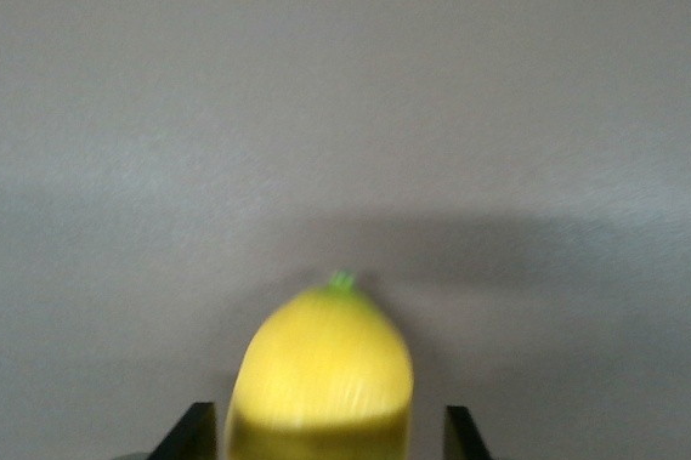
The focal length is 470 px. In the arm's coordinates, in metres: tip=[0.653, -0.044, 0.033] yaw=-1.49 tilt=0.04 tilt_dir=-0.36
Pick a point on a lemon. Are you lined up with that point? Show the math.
Lemon: pixel (321, 414)
Going straight down, the gripper lands at: (330, 435)
Gap right in the picture ≈ -0.002 m
Gap up in the picture ≈ 0.014 m
Picture right, in the arm's axes = (cos(yaw), sin(yaw)) = (cos(-1.49), sin(-1.49)) = (0.081, -0.997)
Picture up, in the arm's axes = (-sin(yaw), cos(yaw)) = (0.997, 0.081)
Move = gap right × picture right + gap up × picture up = -0.002 × (0.081, -0.997) + 0.014 × (0.997, 0.081) = (0.014, 0.003) m
Goal = tip + move = (0.653, -0.044) + (0.014, 0.003) = (0.667, -0.041) m
Length of the move = √(0.014² + 0.003²) = 0.014 m
Lined up (within 0.02 m)? 0.014 < 0.02, so yes
